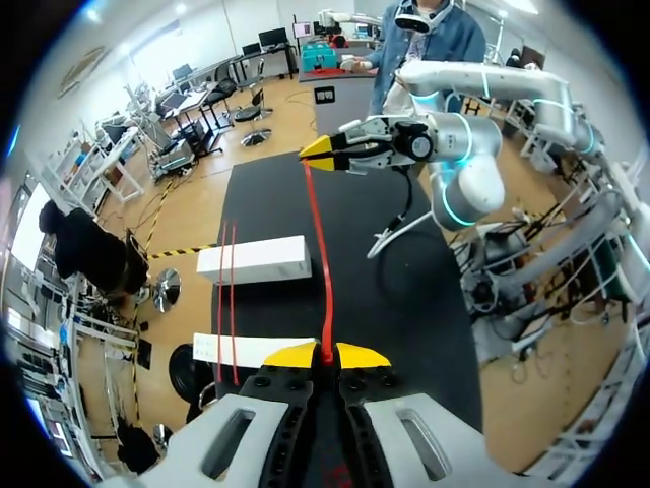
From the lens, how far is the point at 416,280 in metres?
0.531

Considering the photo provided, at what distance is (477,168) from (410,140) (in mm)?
147

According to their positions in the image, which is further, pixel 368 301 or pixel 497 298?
pixel 497 298

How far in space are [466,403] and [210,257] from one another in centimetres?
75.2

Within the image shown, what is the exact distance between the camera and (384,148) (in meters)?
0.280

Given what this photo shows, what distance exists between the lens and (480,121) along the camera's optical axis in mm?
283

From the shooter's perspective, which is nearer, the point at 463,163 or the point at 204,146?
the point at 463,163

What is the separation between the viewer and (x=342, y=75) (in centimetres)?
122.9

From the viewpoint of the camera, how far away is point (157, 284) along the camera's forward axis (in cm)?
133.6

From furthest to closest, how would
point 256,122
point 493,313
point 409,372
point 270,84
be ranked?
1. point 270,84
2. point 256,122
3. point 493,313
4. point 409,372

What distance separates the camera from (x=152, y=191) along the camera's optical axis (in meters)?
2.007

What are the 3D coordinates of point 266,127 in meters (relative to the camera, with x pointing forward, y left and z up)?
(2.288, 0.792, 1.547)

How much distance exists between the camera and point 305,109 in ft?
7.987

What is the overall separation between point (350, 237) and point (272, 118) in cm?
262.5

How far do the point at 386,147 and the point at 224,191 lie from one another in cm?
192.3

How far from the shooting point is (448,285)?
1.694ft

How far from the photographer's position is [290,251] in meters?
0.465

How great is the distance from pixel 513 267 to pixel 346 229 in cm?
114.1

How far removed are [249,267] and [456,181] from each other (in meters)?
0.465

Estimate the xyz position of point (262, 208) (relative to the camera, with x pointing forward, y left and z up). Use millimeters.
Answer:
(670, 220, 139)

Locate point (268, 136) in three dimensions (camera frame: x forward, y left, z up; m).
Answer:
(2.169, 0.710, 1.327)

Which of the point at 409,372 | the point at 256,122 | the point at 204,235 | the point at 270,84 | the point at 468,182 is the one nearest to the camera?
the point at 468,182

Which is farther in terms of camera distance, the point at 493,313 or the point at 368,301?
the point at 493,313
